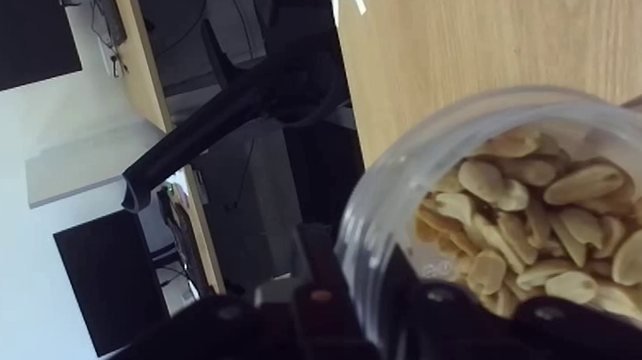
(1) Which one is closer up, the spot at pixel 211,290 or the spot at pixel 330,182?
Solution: the spot at pixel 211,290
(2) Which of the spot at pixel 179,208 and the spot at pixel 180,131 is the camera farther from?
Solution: the spot at pixel 179,208
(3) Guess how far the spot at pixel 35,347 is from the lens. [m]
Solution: ~2.95 m
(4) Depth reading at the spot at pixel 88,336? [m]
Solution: ~3.04 m
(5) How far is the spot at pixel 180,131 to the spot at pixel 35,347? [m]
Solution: ~1.96 m
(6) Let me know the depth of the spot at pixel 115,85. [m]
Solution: ~2.82 m
